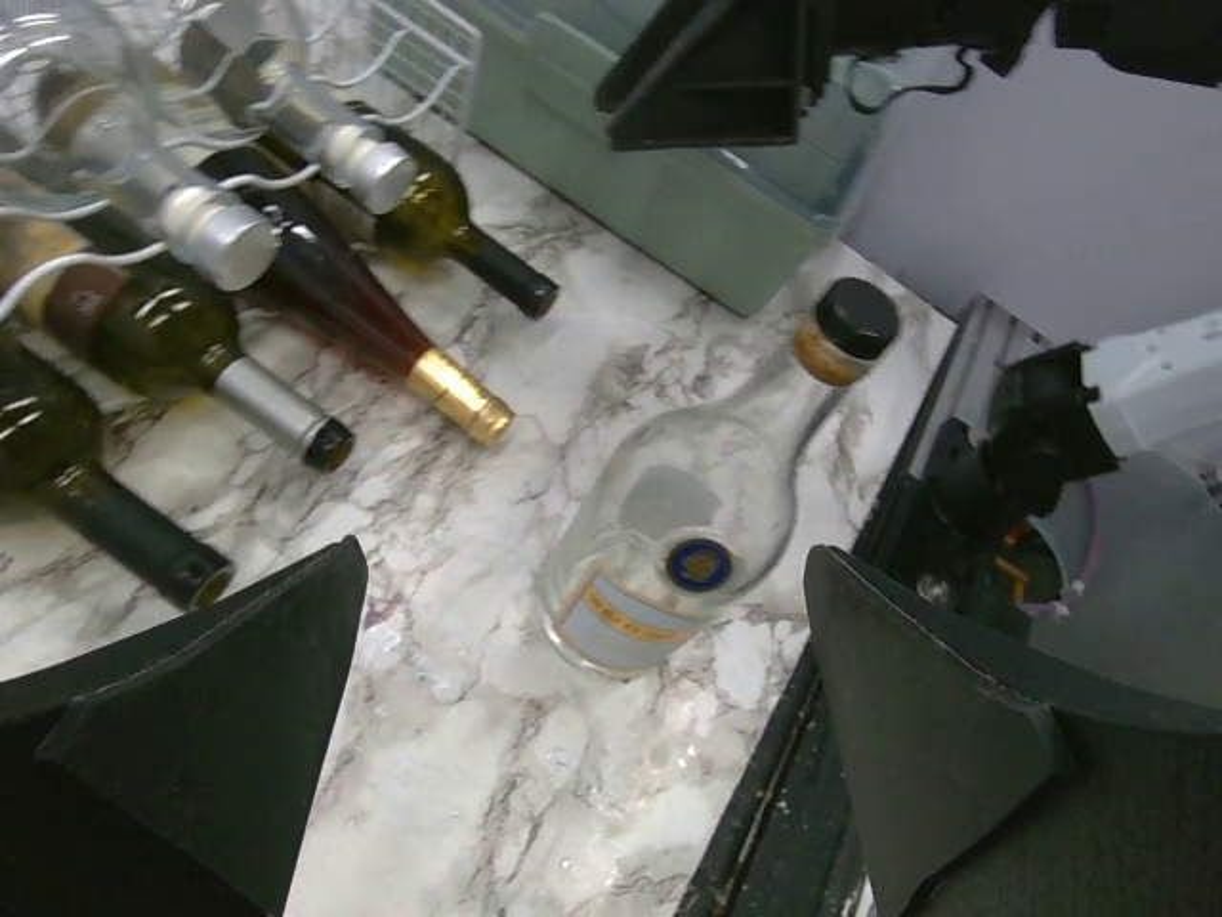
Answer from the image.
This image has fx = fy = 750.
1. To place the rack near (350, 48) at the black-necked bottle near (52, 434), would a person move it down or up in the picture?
down
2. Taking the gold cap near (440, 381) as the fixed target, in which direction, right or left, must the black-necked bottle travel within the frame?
right
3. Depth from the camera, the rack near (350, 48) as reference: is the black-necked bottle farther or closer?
closer
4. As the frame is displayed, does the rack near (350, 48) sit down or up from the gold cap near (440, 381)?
up
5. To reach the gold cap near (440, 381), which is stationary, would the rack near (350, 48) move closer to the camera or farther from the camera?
closer
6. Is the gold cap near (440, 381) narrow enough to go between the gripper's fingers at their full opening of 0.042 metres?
yes
